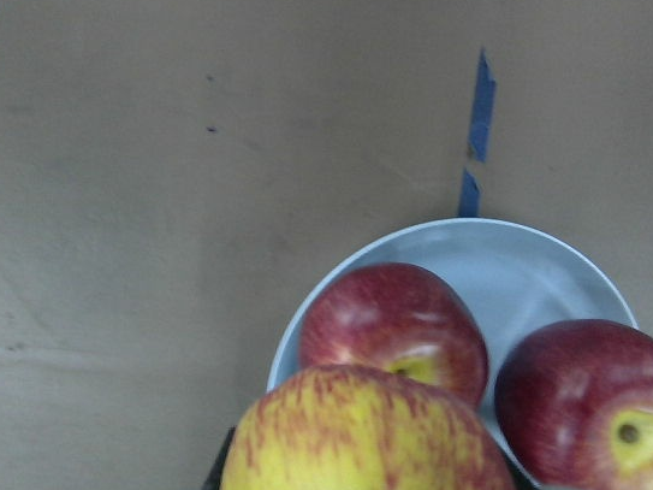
Report the depth value at the spot at pixel (118, 200). (Unit: cm) Leave out the unit.
26.4
If I drew a straight line from the spot at pixel (534, 444) to the spot at pixel (399, 152), how long would it be in cm? Leave out the unit.
14.1
I want to know how far the spot at pixel (414, 279) is from the camera. (Unit: cm) Leave out the unit.
21.7
Estimate how far from the lens the spot at pixel (534, 444) is. (Unit: cm) Leave out the unit.
22.5
I want to know how far the spot at pixel (488, 284) is from the camera. (Unit: cm) Leave out the unit.
27.4
